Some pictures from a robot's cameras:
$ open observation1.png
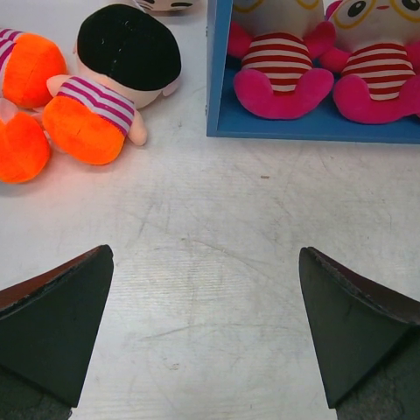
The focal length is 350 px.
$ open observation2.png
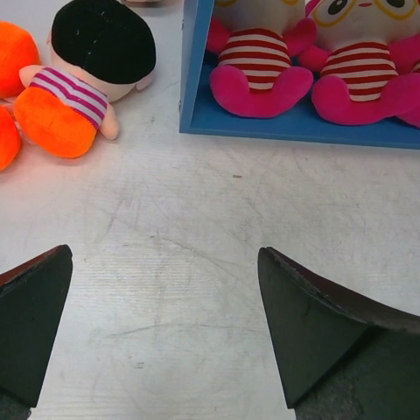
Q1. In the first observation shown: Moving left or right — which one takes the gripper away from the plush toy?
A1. left

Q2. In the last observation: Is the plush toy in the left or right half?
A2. right

